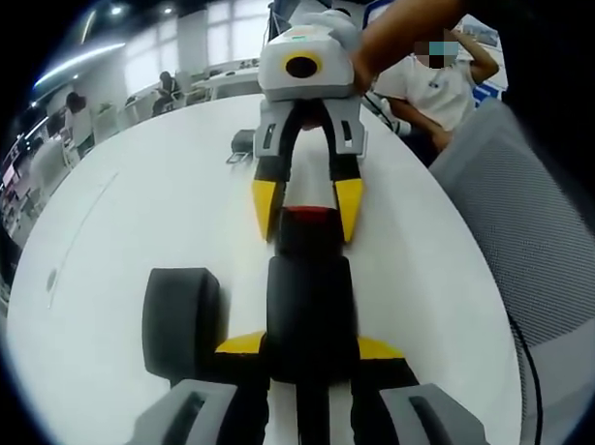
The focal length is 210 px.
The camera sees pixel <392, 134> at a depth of 369 millimeters.
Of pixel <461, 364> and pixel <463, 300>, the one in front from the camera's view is pixel <461, 364>.
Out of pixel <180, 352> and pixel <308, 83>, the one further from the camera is pixel <308, 83>.
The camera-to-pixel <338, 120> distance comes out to 160 millimeters.
